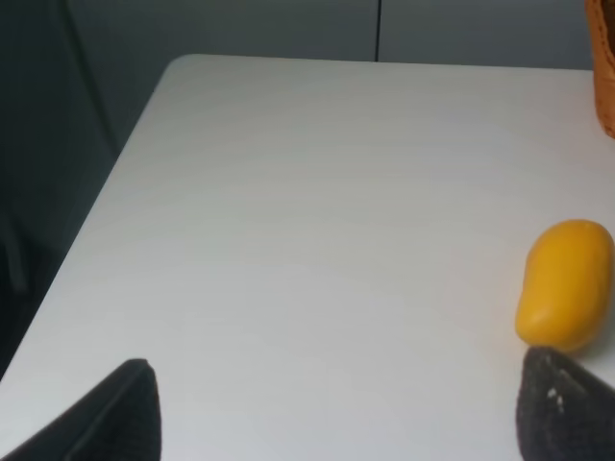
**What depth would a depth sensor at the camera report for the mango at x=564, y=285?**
approximately 37.6 centimeters

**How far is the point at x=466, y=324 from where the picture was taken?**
approximately 41.4 centimeters

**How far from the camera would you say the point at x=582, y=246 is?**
approximately 39.1 centimeters

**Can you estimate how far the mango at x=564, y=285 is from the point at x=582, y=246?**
approximately 3.5 centimeters

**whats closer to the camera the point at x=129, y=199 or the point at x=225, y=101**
the point at x=129, y=199

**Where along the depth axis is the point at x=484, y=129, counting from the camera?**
approximately 56.9 centimeters

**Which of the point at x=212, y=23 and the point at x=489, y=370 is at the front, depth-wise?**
the point at x=489, y=370

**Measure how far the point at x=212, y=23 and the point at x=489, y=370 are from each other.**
approximately 56.2 centimeters

